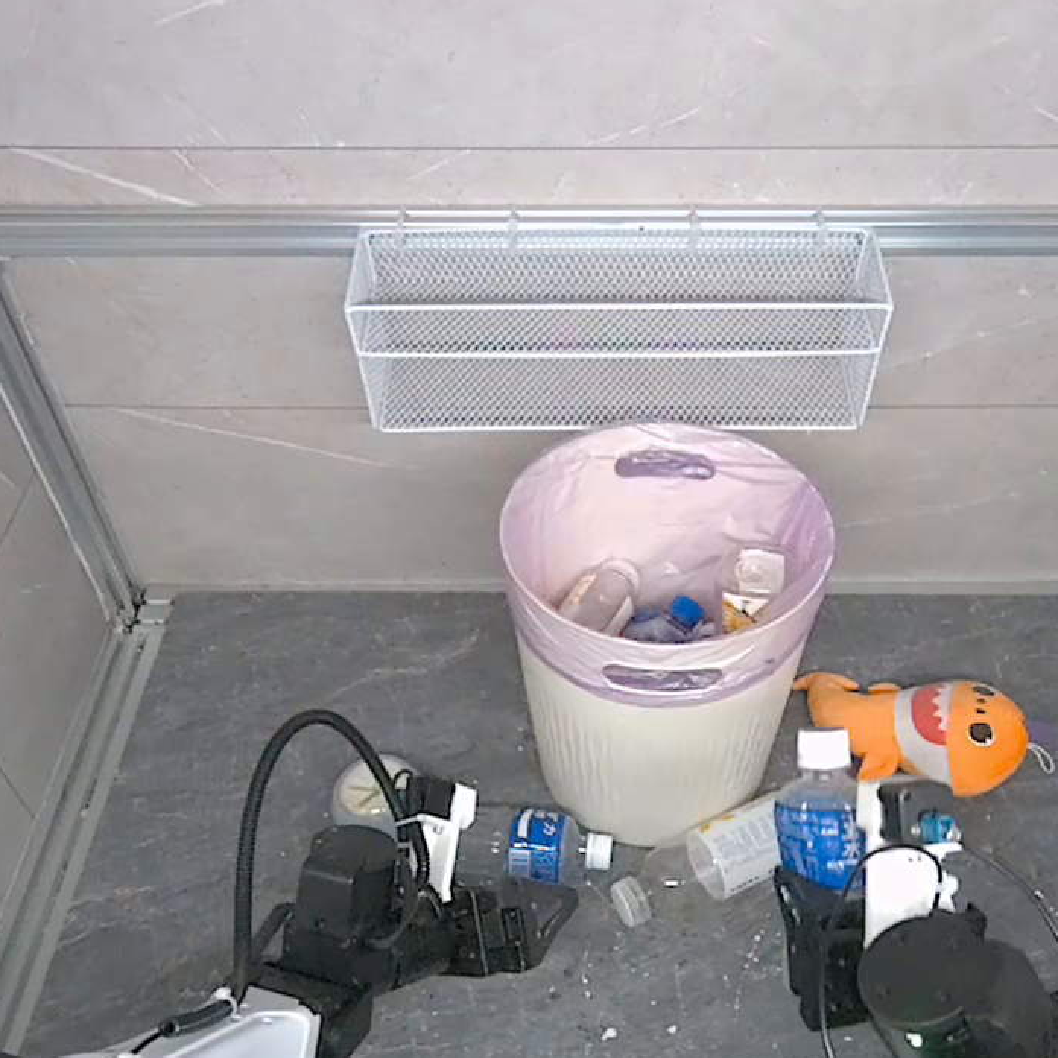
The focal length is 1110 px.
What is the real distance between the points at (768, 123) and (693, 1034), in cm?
73.3
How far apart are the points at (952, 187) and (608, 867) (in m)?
0.642
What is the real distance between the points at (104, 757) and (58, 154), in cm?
55.5
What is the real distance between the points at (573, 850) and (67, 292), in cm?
67.0
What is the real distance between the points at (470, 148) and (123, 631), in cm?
68.1
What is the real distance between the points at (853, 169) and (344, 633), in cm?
67.2
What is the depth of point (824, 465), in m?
1.119
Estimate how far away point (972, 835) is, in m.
1.030
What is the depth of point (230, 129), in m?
0.878
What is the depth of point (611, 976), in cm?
94.6
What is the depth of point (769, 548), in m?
0.939
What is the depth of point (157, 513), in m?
1.170
